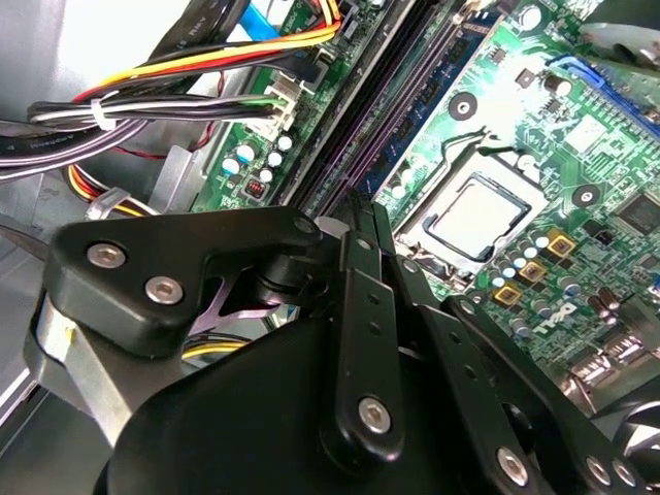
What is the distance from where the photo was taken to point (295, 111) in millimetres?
167

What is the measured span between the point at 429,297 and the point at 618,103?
0.395 feet

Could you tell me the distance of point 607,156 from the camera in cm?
17.9

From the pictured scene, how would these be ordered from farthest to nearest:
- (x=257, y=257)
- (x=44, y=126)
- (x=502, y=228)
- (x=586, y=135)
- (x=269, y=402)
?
(x=502, y=228) → (x=586, y=135) → (x=44, y=126) → (x=257, y=257) → (x=269, y=402)

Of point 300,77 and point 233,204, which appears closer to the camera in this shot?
point 300,77

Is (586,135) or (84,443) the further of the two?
(84,443)

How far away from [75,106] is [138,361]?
3.61 inches

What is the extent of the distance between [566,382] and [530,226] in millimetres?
116

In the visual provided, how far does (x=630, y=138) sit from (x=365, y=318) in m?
0.16

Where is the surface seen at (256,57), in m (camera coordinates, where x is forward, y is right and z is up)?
(0.123, -0.022, 0.057)

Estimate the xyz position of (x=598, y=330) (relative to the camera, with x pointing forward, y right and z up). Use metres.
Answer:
(0.232, 0.155, -0.050)

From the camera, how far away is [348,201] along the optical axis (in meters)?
0.16

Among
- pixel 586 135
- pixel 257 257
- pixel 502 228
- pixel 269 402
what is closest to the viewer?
pixel 269 402

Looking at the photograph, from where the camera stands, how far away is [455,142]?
18.0cm

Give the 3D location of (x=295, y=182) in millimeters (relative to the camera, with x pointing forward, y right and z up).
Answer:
(175, -14, 27)

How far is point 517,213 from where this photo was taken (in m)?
0.19

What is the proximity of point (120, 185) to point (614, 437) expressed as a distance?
27.6 cm

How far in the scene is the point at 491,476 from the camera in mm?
61

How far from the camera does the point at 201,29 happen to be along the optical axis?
0.378 ft

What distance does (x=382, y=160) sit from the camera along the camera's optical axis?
0.607 ft

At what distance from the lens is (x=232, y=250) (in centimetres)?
9.5

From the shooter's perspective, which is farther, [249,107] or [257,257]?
[249,107]

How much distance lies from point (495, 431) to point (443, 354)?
19 mm
